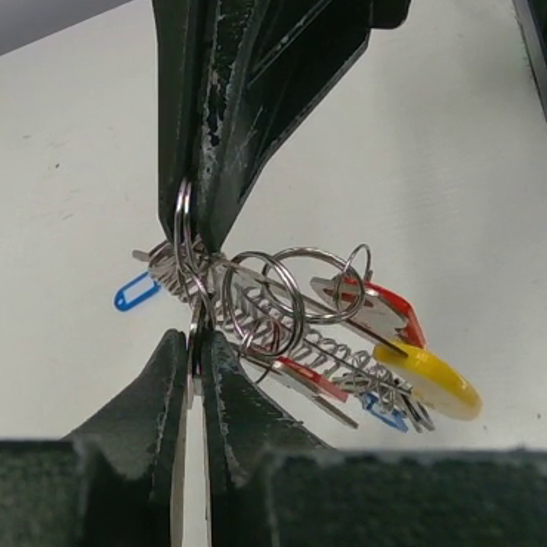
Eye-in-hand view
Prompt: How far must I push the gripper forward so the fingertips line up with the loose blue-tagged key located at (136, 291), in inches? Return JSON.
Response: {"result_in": 8.7}

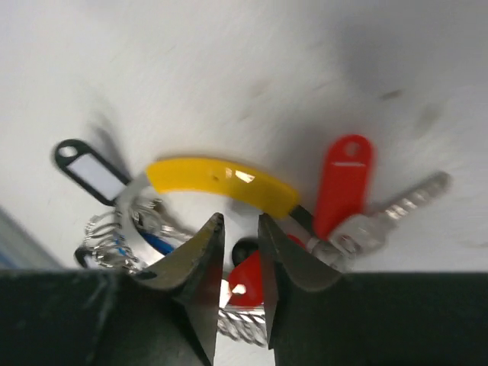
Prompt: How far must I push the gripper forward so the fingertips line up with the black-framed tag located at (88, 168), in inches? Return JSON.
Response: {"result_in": 1.3}

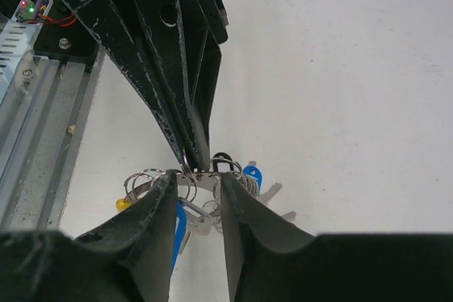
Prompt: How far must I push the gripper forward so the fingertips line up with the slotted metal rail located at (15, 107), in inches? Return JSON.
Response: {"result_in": 6.1}

